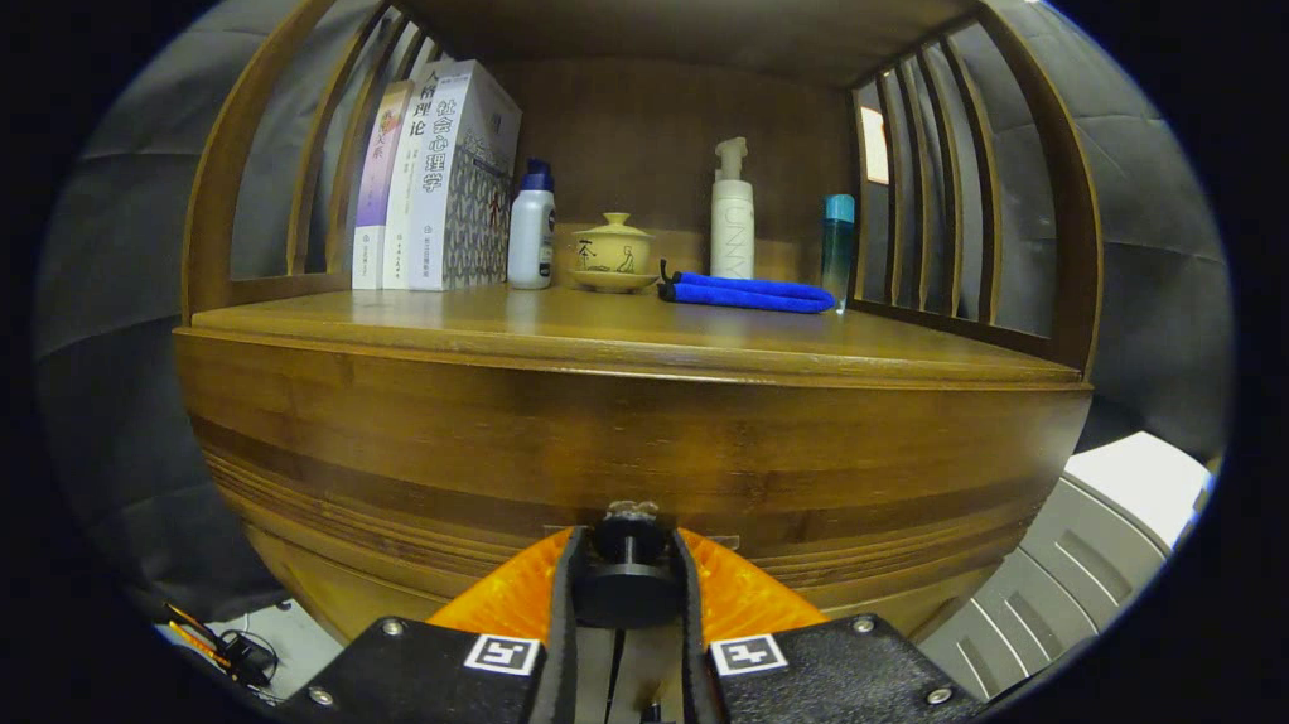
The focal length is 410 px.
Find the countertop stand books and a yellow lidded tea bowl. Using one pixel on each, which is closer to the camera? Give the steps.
Countertop stand books: pixel (433, 182), depth ~ 27.8 cm
Yellow lidded tea bowl: pixel (612, 254), depth ~ 34.2 cm
Depths: 27.8 < 34.2
Answer: countertop stand books
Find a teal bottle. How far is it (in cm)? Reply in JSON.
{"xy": [838, 245], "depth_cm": 36.5}
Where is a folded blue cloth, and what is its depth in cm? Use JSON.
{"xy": [751, 293], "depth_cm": 30.5}
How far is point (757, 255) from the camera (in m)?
0.456
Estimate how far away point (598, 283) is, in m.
0.354
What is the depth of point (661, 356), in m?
0.127
